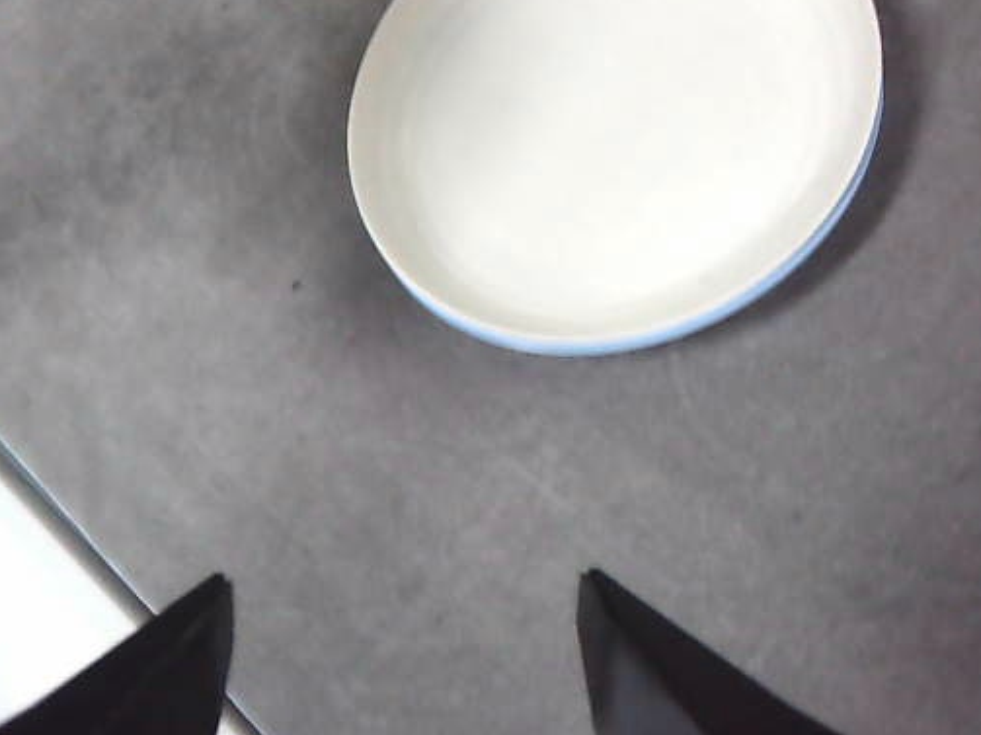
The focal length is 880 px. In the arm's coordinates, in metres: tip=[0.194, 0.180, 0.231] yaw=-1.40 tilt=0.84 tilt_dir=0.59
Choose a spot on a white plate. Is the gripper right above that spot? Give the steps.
White plate: at (613, 125)
Where the gripper would land: (653, 687)
Offset right in the picture ~ 0.008 m (measured parallel to the ground, though from here the point appears left of the landing spot)
Offset up in the picture ~ 0.217 m
Picture right, in the arm's axes = (cos(yaw), sin(yaw)) = (cos(-1.40), sin(-1.40)) = (0.170, -0.985)
Picture up, in the arm's axes = (-sin(yaw), cos(yaw)) = (0.985, 0.170)
Move = offset right * picture right + offset up * picture up = 0.008 * (0.170, -0.985) + 0.217 * (0.985, 0.170) = (0.215, 0.029) m
Goal = tip + move = (0.194, 0.180) + (0.215, 0.029) = (0.409, 0.209) m
Distance to move = sqrt(0.215**2 + 0.029**2) = 0.217 m
Lined up (within 0.02 m)? 0.217 >= 0.02, so no
